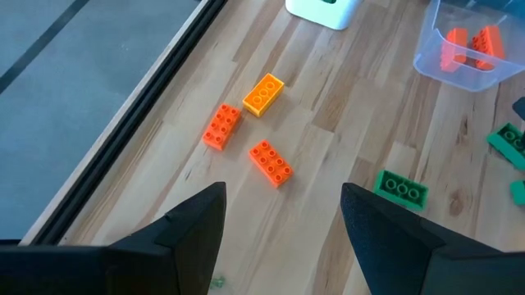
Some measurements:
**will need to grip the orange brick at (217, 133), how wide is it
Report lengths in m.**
0.033 meters

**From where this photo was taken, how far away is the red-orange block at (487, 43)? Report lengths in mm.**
422 millimeters

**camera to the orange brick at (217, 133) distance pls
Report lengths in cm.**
38.5 centimeters

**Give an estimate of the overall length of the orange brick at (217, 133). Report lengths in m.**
0.066 meters

